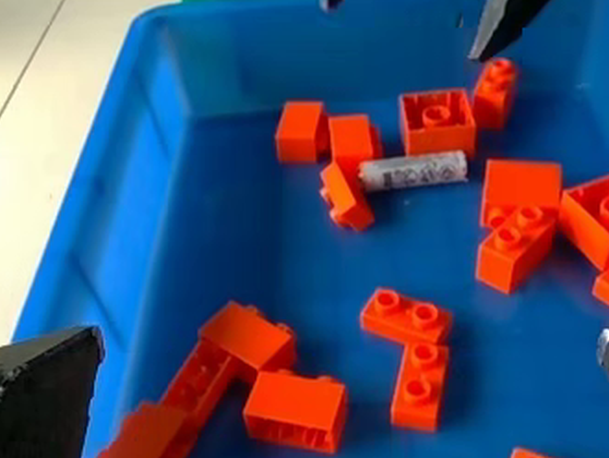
[request] How much more remote from the camera is the battery located at (414,172) than the spot at pixel (543,303)?
[reply] 0.047 metres
[request] Camera-to-spot at pixel (207,298) range?
[reply] 0.271 metres
[request] Find out if the spot at pixel (602,84) is farther than 0.7 metres from the camera
Yes or no?
[reply] no
[request] Find which of the spot at pixel (266,54) and the spot at pixel (534,451) lies farther from the camera.
[reply] the spot at pixel (266,54)
